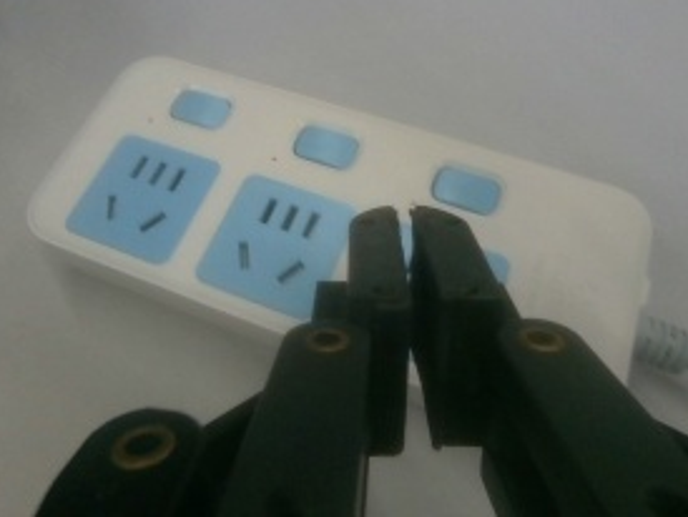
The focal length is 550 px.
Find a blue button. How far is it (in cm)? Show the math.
Pixel: (327, 146)
Edge pixels: (296, 139), (354, 155)
Apparent size = sqrt((354 - 296)^2 + (155 - 139)^2) = 60 px
Physical size: about 1.8 cm
Depth = focal length * physical size / apparent size = 550 * 1.8 / 60 = 16.5 cm
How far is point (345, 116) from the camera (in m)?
0.164
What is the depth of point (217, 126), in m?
0.164
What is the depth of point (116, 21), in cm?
22.6
